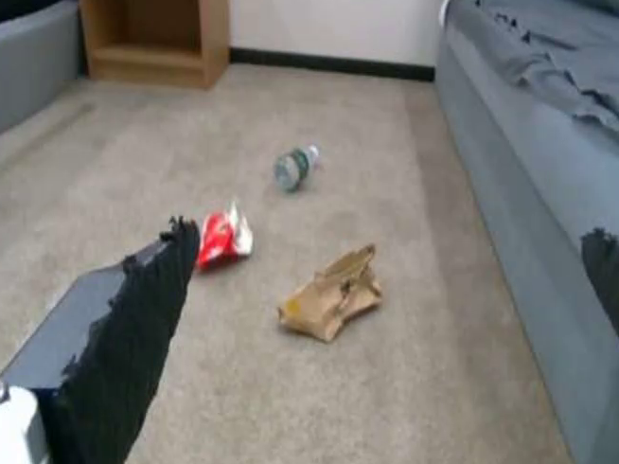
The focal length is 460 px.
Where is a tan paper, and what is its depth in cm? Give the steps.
Location: (342, 292)
Opposite edges: (292, 329), (371, 271)
Span in the image = √((371 - 292)² + (329 - 271)²) = 98 px
Actual span ≈ 15.6 cm
Depth = focal length × actual span / span in the image = 460 × 15.6 / 98 = 73.2 cm
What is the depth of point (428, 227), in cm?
100.6
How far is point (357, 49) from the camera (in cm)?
182.6
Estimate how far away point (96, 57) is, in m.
1.532
